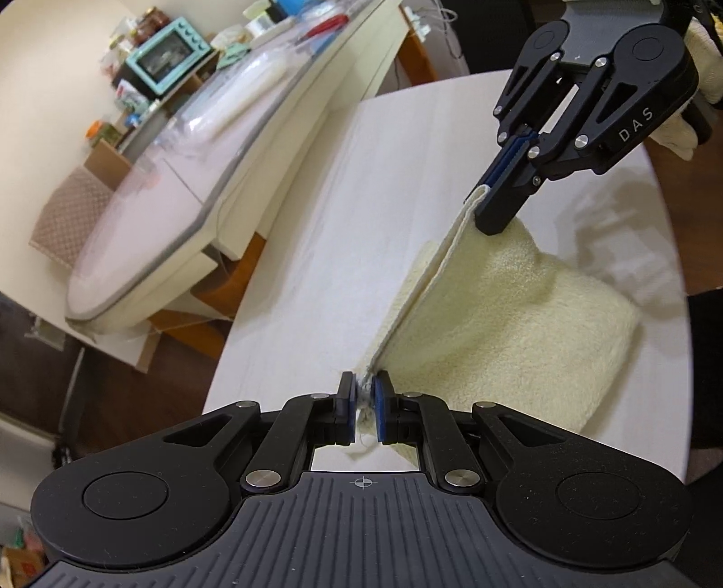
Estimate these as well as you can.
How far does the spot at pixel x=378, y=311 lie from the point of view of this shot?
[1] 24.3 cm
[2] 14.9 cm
[1]
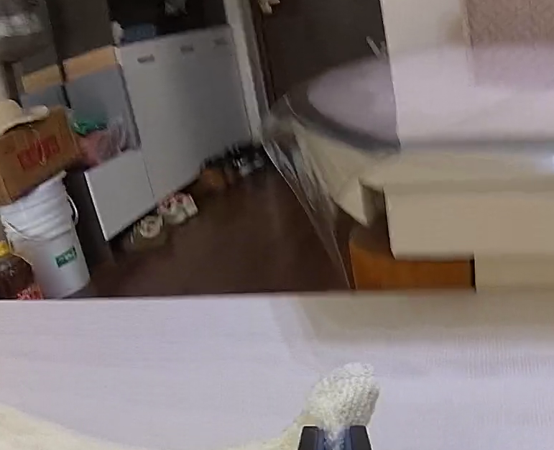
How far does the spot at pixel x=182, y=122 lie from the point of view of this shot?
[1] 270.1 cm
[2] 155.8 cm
[1]
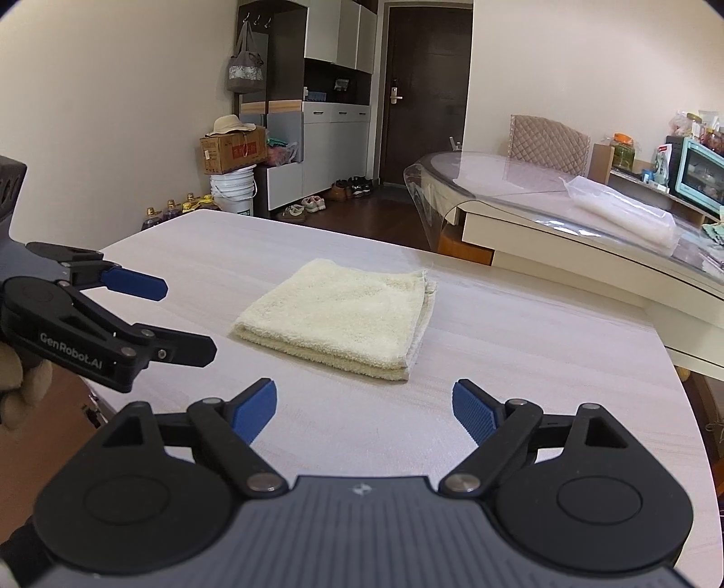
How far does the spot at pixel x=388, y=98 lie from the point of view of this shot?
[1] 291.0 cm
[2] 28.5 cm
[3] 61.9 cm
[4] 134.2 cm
[1]
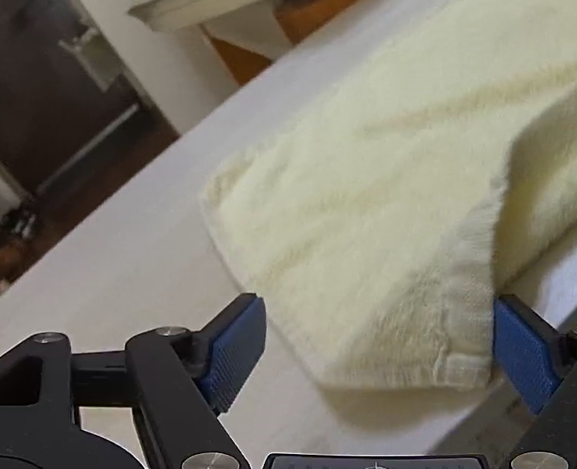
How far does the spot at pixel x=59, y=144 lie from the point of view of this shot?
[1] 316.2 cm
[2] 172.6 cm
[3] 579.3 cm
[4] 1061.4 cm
[1]
